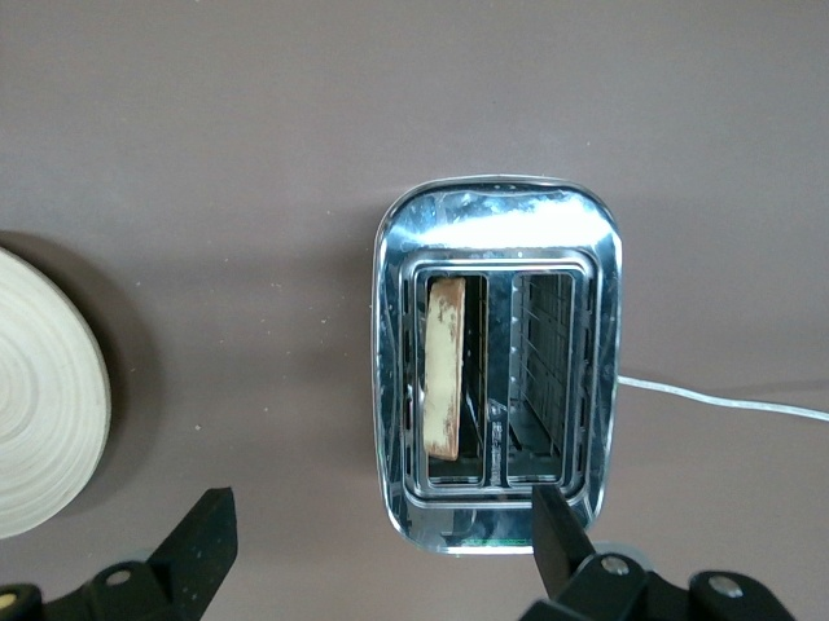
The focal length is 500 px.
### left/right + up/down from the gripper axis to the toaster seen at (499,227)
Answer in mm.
60 mm to the right; 94 mm up

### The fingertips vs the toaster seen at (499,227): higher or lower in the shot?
Lower

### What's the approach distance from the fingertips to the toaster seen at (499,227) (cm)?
About 13.9 cm

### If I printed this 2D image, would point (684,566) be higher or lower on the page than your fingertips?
Lower

